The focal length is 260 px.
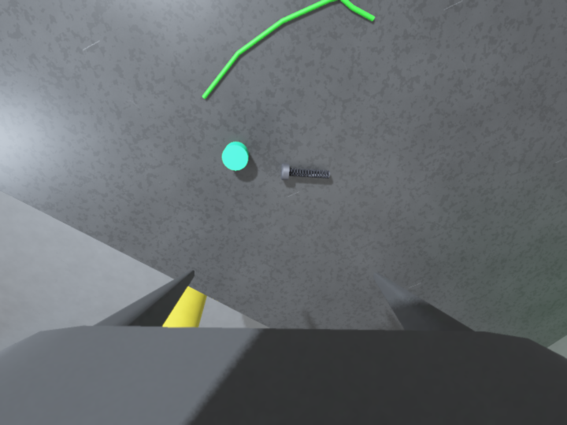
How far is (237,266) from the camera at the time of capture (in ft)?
1.15

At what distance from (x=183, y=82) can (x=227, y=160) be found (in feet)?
0.28

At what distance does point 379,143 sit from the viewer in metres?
0.30

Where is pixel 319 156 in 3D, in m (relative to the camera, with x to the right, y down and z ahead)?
(0.042, -0.065, 0.298)

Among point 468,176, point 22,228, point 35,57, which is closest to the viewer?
point 35,57

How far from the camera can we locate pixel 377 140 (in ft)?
0.97

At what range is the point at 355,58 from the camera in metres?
0.26

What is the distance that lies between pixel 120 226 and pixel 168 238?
56 mm

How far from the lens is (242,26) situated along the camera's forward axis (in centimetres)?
24.1

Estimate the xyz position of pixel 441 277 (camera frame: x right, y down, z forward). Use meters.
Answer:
(0.240, 0.099, 0.389)

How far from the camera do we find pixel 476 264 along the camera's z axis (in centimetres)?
38.4

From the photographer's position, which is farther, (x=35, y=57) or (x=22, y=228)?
(x=22, y=228)

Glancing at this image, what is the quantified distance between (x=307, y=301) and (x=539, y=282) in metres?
0.37

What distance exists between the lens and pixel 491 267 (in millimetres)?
389

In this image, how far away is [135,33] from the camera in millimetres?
237

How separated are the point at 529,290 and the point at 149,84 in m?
0.61

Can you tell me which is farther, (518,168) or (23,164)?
(518,168)
